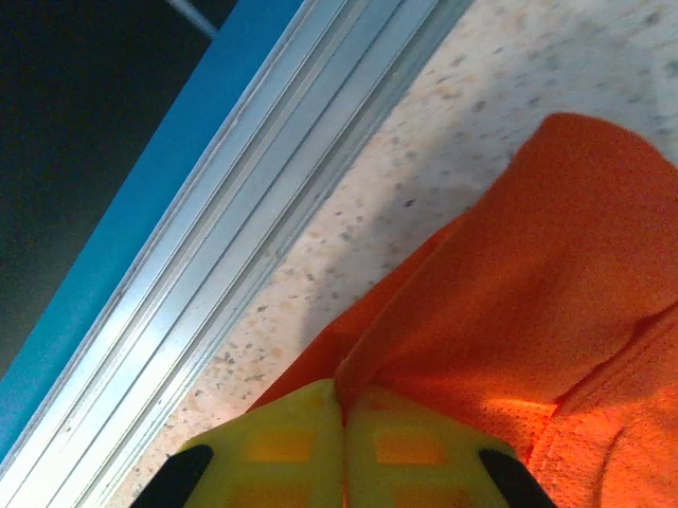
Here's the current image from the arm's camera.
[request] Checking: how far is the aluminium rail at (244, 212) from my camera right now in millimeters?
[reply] 139 millimetres.
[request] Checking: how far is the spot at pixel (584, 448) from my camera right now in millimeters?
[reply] 107 millimetres.
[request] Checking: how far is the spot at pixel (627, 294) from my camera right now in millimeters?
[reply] 96 millimetres.
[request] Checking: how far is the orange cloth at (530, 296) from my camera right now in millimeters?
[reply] 99 millimetres.
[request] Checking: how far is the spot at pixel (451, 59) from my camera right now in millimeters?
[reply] 121 millimetres.
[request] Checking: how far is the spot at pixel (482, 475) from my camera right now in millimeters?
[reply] 55 millimetres.
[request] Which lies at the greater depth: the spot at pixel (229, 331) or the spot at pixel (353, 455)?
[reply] The spot at pixel (229, 331).
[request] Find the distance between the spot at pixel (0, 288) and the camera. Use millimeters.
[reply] 152 millimetres.
